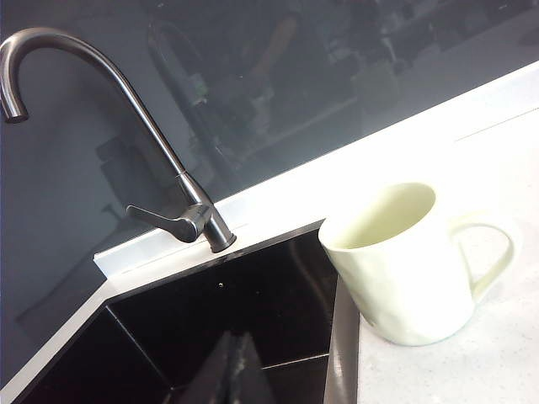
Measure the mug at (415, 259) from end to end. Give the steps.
Physical span ≈ 11.0 cm
Edge pixels: (352, 297), (495, 214)
Span in the image = √((495 - 352)² + (297 - 214)²) = 165 px
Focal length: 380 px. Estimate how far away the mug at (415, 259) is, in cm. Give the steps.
Depth = focal length · physical span / span in the image = 380 · 11.0 / 165 = 25.3 cm
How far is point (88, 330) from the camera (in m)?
0.63
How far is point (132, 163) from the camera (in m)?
0.71
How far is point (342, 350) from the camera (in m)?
0.30
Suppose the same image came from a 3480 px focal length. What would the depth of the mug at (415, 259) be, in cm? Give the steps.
Depth = focal length · physical span / span in the image = 3480 · 11.0 / 165 = 232.0 cm
